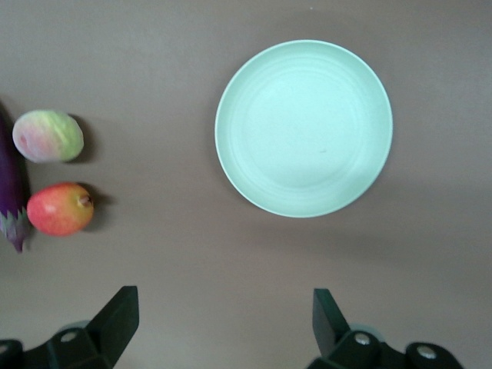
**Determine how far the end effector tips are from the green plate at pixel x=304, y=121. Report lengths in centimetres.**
Around 29.1 cm to the green plate at pixel x=304, y=121.

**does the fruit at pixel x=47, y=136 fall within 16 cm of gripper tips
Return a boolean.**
false

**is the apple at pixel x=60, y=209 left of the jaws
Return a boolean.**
true

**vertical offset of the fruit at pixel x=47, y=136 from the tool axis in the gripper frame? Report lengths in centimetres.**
The up/down move of the end effector in its own frame that lines it up with the fruit at pixel x=47, y=136 is 9.7 cm up.

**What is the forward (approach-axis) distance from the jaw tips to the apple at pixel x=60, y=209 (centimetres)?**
Something like 23.6 cm.

